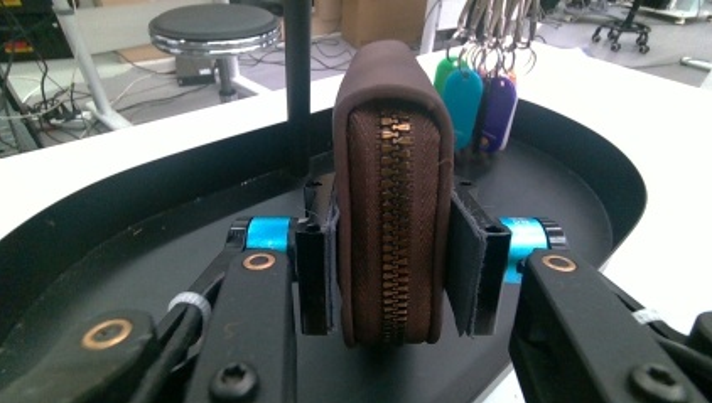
### At which pixel can you see a brown zip pouch, and how far away, in millimeters?
(x=395, y=169), 78 mm

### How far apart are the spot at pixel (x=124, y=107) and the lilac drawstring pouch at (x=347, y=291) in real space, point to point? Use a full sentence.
I don't see any lilac drawstring pouch in this image.

